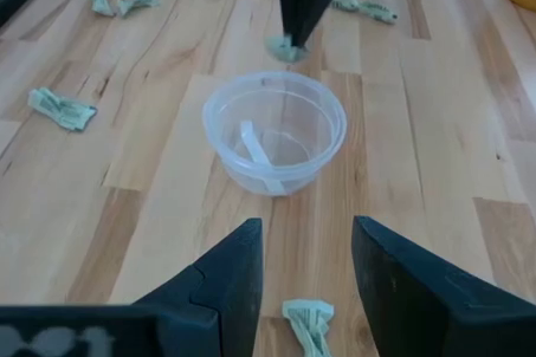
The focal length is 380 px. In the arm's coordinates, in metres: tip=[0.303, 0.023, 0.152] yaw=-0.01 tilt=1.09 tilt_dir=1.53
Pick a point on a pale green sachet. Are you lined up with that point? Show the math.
Pale green sachet: at (65, 110)
Where the gripper would land if it went straight down: below the picture
Gap right in the picture ~ -0.194 m
Gap up in the picture ~ 0.210 m
Picture right, in the arm's axes = (cos(yaw), sin(yaw)) = (cos(-0.01), sin(-0.01)) = (1.000, -0.010)
Picture up, in the arm's axes = (-sin(yaw), cos(yaw)) = (0.010, 1.000)
Move = gap right * picture right + gap up * picture up = -0.194 * (1.000, -0.010) + 0.210 * (0.010, 1.000) = (-0.192, 0.212) m
New position = tip + move = (0.303, 0.023) + (-0.192, 0.212) = (0.111, 0.235) m
Length of the move = sqrt((-0.192)**2 + 0.212**2) = 0.286 m
Lined up (within 0.02 m)? 0.286 >= 0.02, so no
